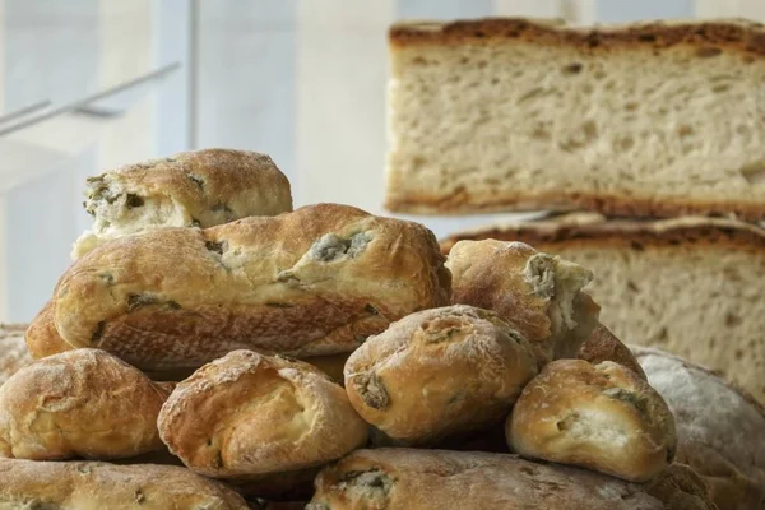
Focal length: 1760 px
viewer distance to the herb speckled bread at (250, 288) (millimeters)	858
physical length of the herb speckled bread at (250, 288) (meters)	0.190
